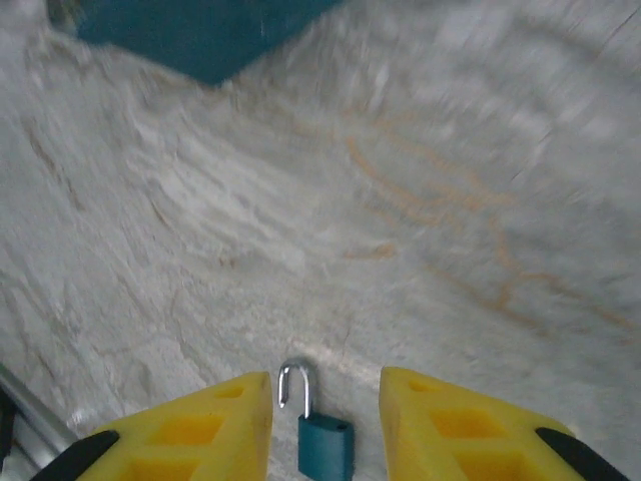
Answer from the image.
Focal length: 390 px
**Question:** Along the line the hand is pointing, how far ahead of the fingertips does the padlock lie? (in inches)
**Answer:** approx. 1.6 inches

